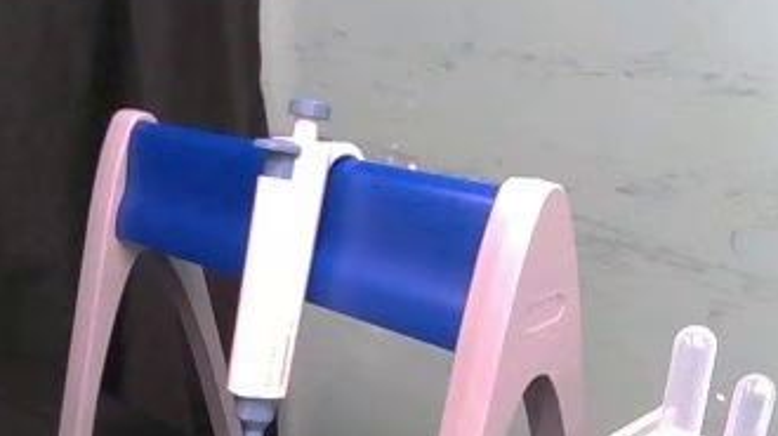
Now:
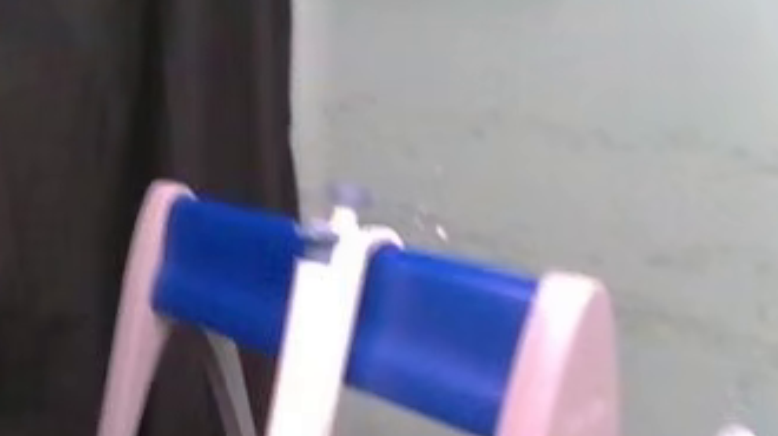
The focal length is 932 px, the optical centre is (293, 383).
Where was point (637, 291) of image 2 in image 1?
[608, 219]
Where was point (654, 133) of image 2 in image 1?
[623, 59]
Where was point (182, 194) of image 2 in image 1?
[144, 120]
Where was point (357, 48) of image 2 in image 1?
out of view
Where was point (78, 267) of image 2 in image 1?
[47, 210]
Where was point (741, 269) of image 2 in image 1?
[710, 196]
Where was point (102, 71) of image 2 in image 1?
[65, 8]
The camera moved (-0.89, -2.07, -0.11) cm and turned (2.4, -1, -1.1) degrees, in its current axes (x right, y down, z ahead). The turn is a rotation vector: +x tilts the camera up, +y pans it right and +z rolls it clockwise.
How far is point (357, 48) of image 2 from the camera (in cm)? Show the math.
Same point in image 1: out of view, so can't triangulate
Estimated depth ≈ 90.7 cm
